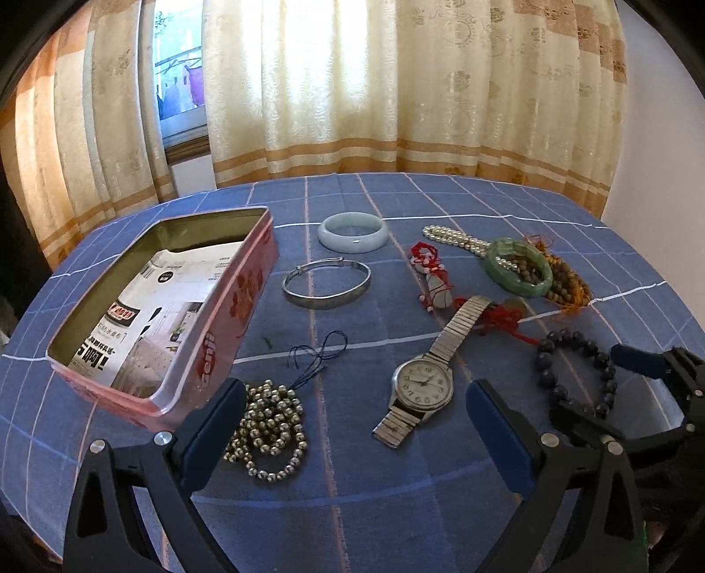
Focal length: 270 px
Prompt: Camera-to-wristwatch at (423,379) range, in inches? Tell me briefly.
Response: About 5.8 inches.

Prompt: In terms of depth, which comes first from the camera: the open pink tin at (176,318) or the blue checked tablecloth at (441,199)? Tell me briefly.
Response: Closer: the open pink tin

Prompt: Need depth of the surface at (378,490) from the camera. Use inches. Tell me briefly.
Response: 4.1 inches from the camera.

Prompt: how far away is the red-corded pendant at (434,282) from the camera in this shot
Use inches. Tell me briefly.
Response: It's roughly 8.3 inches from the lens.

